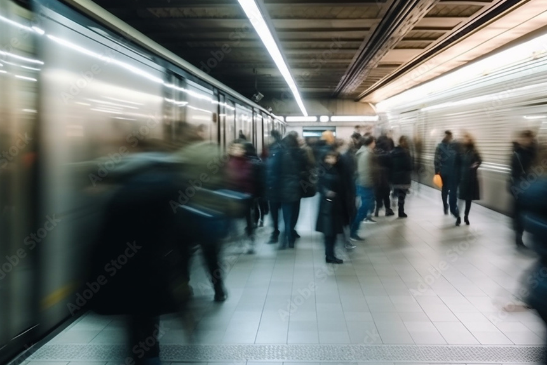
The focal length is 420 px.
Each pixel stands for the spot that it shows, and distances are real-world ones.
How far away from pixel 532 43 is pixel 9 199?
9.54 meters

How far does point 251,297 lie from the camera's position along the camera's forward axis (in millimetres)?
4785

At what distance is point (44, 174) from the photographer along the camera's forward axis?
2.95 m

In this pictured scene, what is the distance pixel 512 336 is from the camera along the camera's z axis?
12.6ft

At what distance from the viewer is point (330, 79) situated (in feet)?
56.0

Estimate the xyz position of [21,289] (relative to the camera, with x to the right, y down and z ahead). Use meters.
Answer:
(-1.68, 0.72, 2.76)

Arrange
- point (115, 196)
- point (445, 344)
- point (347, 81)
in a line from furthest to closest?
point (347, 81) > point (445, 344) > point (115, 196)

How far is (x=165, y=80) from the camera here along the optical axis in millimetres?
5016

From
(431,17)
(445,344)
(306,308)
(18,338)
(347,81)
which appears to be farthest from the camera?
(347,81)

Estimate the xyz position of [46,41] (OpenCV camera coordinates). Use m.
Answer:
(-1.64, -1.02, 2.95)

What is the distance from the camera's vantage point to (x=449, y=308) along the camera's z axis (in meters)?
4.50

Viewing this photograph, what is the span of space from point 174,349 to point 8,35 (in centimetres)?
271

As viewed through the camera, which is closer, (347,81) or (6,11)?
(6,11)

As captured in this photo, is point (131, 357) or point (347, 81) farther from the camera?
point (347, 81)

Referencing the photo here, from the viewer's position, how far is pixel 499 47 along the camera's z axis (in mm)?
11222

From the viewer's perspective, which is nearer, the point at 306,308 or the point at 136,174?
the point at 136,174

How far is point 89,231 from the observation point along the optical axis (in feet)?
11.0

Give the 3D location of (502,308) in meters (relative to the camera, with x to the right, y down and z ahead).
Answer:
(2.41, 1.32, 4.47)

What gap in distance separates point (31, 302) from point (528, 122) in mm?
8902

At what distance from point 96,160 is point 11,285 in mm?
1292

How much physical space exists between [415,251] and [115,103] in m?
5.09

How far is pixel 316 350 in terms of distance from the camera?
11.7 feet

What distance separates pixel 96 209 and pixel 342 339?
2.44m
